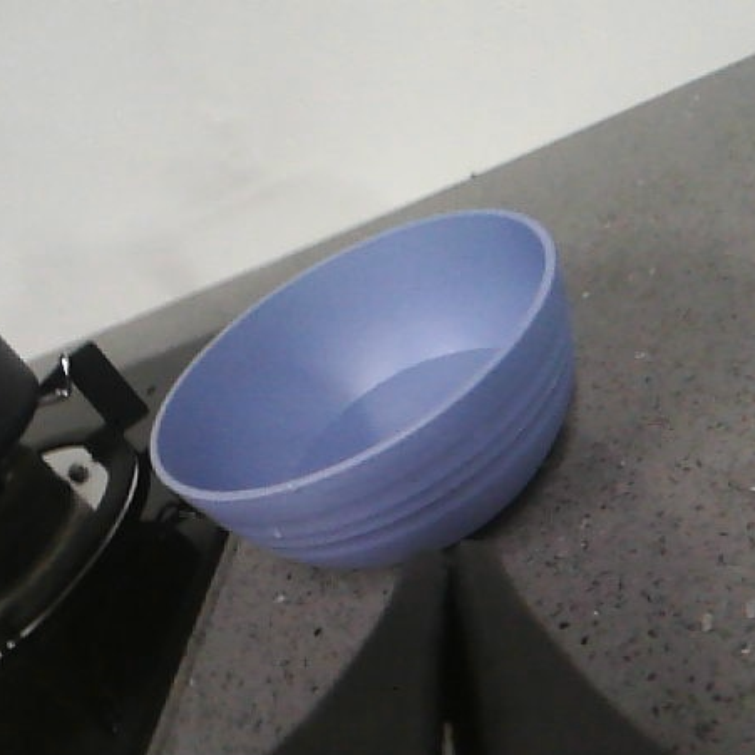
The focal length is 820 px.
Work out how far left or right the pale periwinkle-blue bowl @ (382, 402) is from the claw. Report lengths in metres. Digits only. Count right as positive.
-0.027
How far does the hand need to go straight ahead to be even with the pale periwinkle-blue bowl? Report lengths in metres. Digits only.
0.218
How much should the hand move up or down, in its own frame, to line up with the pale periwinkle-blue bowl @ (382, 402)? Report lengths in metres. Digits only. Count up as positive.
-0.056
